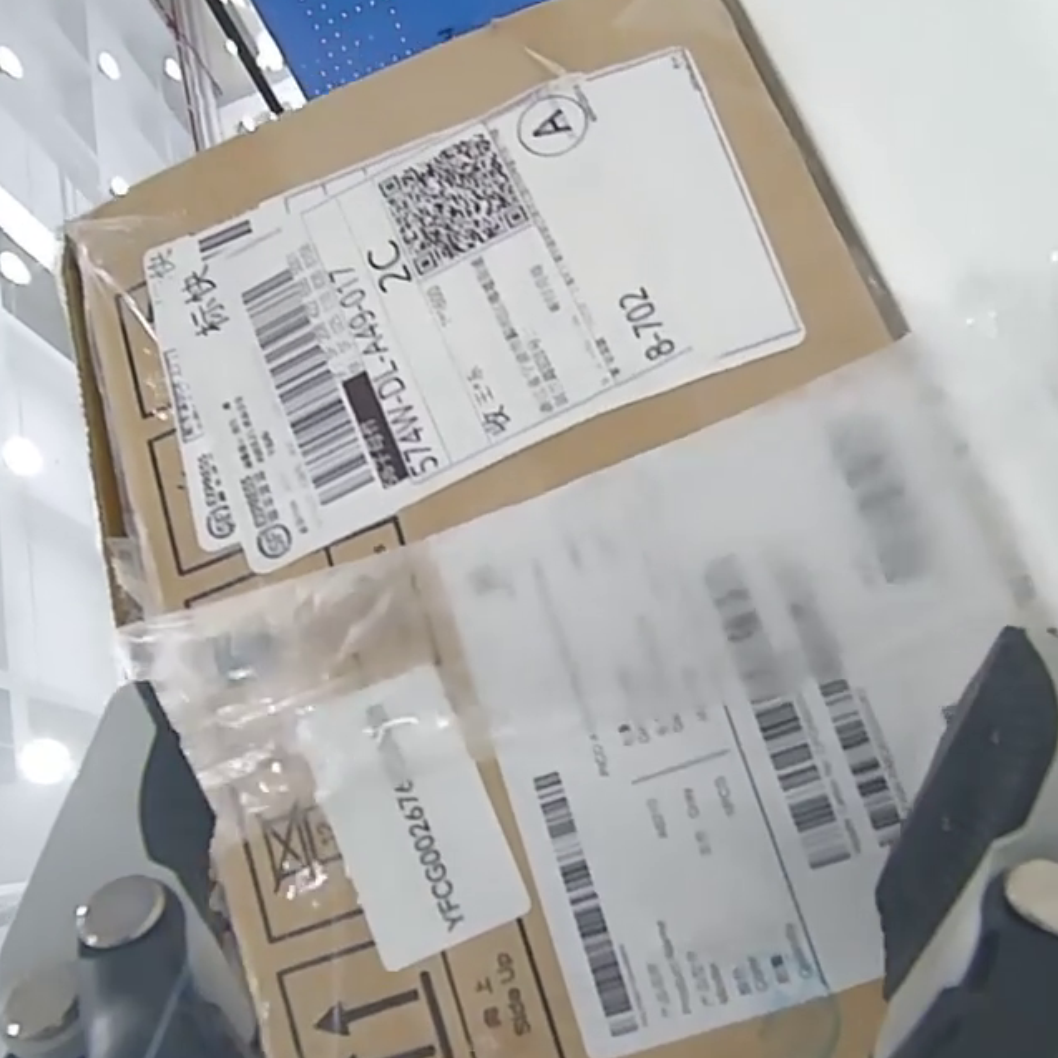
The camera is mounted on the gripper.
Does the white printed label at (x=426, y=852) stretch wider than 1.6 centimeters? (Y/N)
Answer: Y
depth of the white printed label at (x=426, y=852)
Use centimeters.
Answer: 14.6 centimeters
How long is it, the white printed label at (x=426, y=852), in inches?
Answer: 1.9 inches
